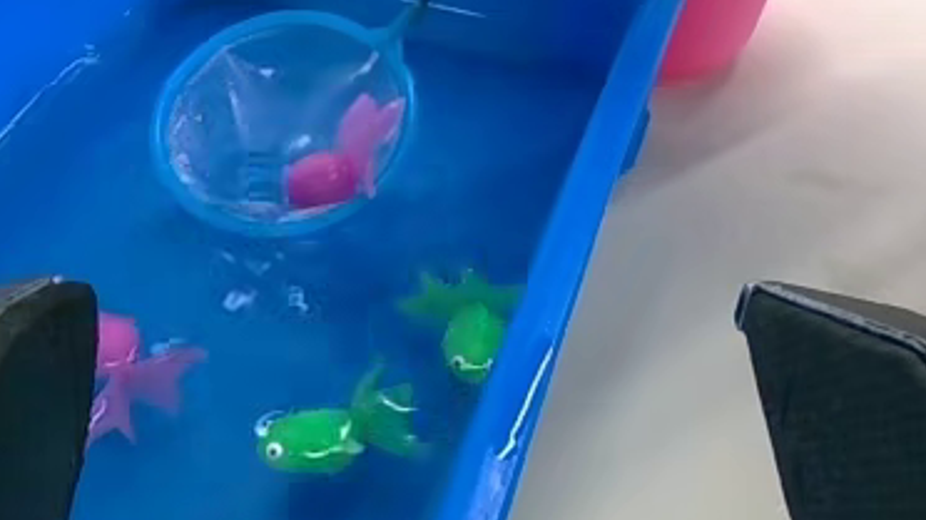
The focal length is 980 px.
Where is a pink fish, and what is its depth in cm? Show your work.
Pixel: (327, 177)
Edge pixels: (302, 208), (404, 106)
Size in pixels = √((404 − 302)² + (208 − 106)²) = 144 px
Actual size ≈ 4.1 cm
Distance from the camera = focal length × actual size / size in pixels = 980 × 4.1 / 144 = 27.9 cm
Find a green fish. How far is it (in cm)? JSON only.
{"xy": [314, 439], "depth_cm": 21.6}
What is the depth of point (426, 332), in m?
0.248
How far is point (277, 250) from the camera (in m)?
0.270
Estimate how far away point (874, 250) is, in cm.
31.1
